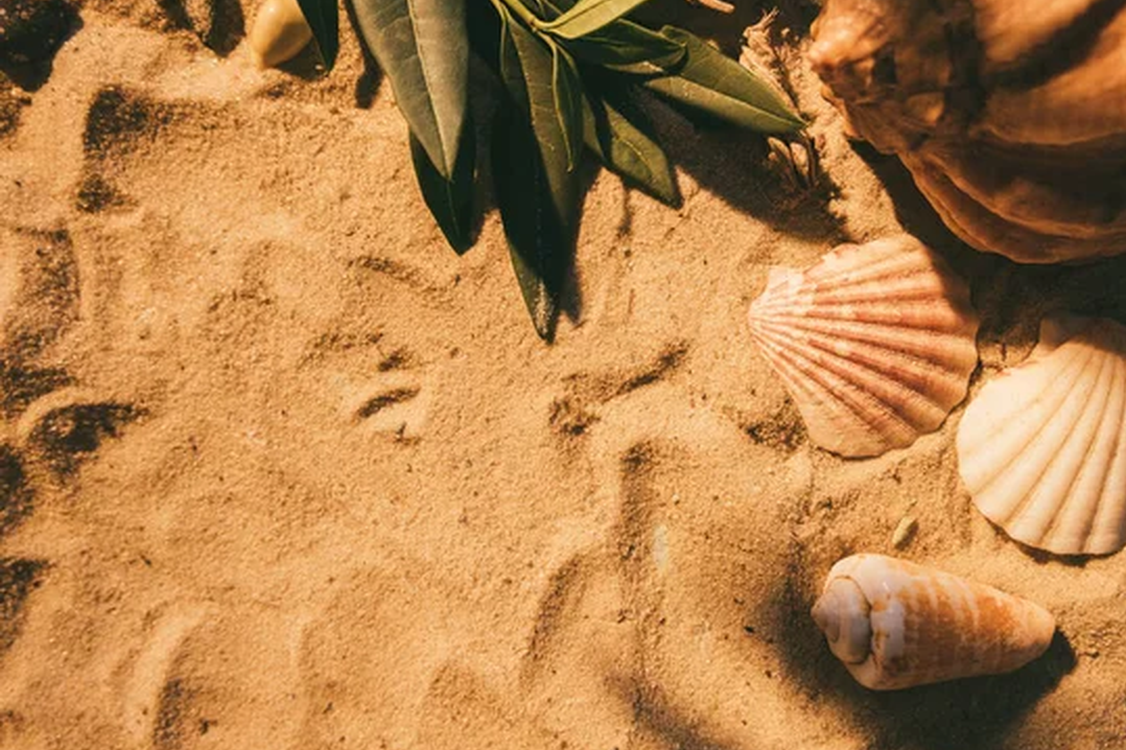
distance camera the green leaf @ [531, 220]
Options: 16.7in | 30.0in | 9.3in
9.3in
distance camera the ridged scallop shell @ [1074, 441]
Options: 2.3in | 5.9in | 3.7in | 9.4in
9.4in
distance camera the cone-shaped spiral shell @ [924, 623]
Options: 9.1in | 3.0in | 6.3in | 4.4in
9.1in
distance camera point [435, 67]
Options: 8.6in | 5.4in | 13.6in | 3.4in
8.6in
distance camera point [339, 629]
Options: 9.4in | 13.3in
9.4in
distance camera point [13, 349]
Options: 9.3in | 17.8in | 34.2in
9.3in
